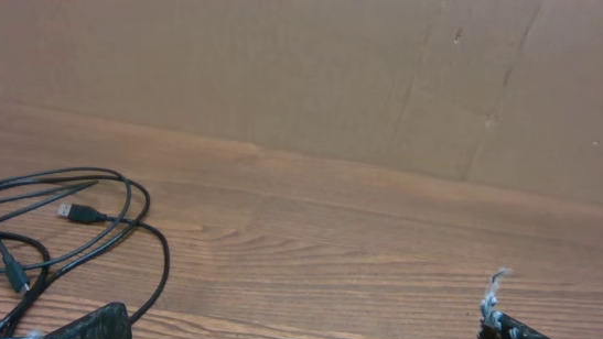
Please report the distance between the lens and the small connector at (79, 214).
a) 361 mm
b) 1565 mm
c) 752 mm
a
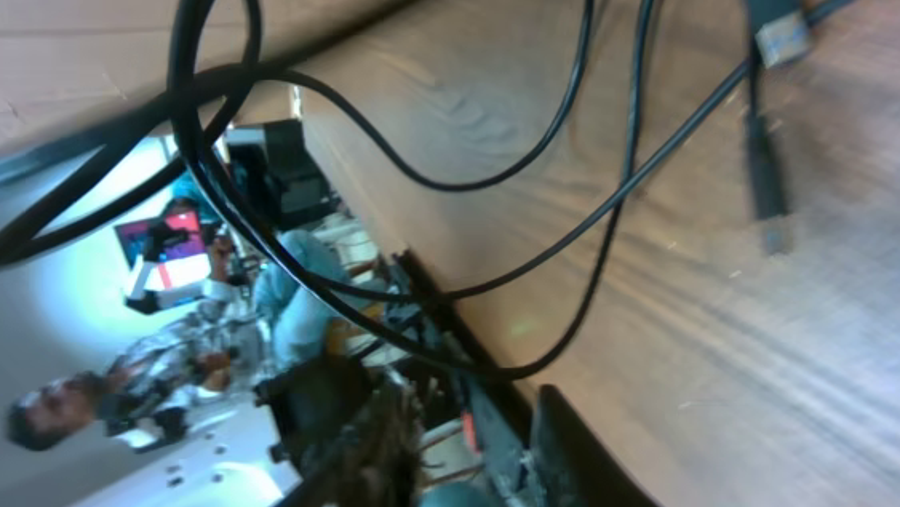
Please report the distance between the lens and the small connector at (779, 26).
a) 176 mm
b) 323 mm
a
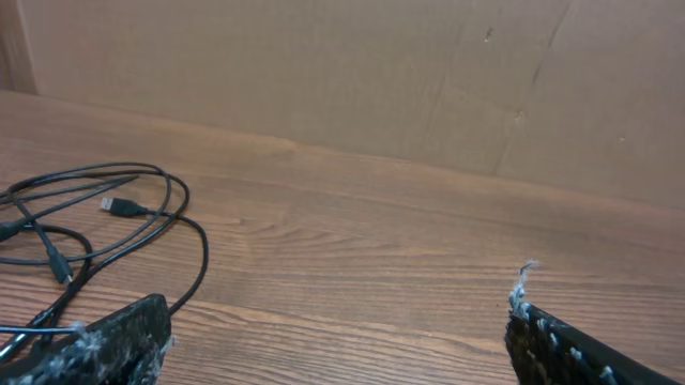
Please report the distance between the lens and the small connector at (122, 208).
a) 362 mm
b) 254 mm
a
